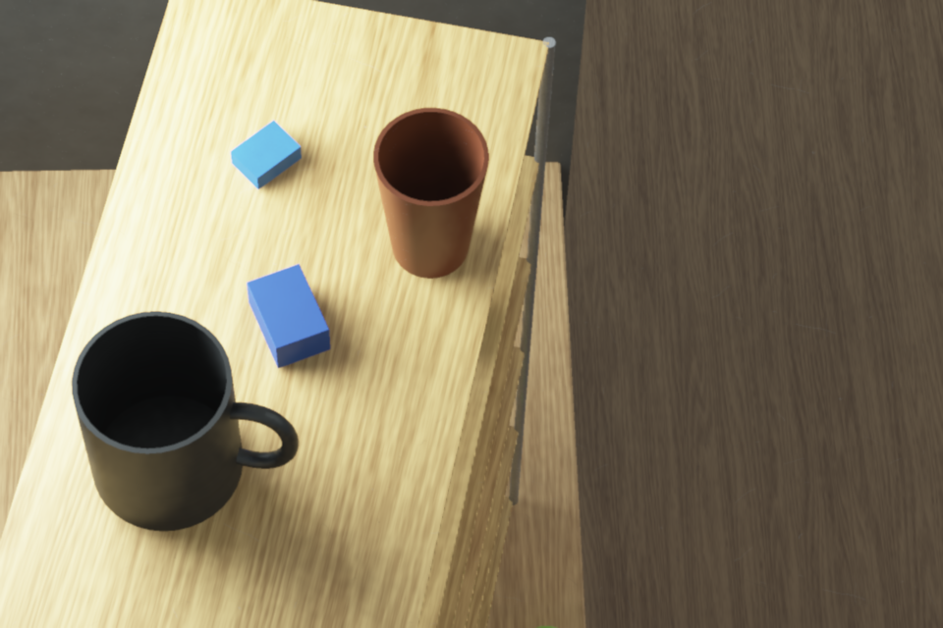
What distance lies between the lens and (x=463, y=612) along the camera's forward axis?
1.961 meters

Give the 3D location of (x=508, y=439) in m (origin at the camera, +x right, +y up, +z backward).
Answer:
(0.031, -0.104, -2.187)

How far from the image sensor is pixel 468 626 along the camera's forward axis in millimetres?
2107

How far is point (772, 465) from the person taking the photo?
338.8 cm

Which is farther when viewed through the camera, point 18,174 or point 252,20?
point 18,174

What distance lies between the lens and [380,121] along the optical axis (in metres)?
1.666

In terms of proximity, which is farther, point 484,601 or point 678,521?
point 678,521

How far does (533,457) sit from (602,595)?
98.7 centimetres

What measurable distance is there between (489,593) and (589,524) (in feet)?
3.541

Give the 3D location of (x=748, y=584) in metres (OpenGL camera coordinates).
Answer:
(0.349, -0.340, -3.308)

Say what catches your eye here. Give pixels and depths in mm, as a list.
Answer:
- mug [163, 405]: 1562 mm
- cup [430, 172]: 1595 mm

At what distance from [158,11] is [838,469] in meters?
1.428

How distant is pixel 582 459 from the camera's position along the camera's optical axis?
11.112 feet

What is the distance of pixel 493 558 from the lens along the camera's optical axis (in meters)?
2.289

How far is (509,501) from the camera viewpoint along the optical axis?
231.5 centimetres

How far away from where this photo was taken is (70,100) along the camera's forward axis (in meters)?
2.373

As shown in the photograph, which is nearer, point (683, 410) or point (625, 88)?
point (683, 410)

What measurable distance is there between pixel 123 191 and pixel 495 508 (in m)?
0.617
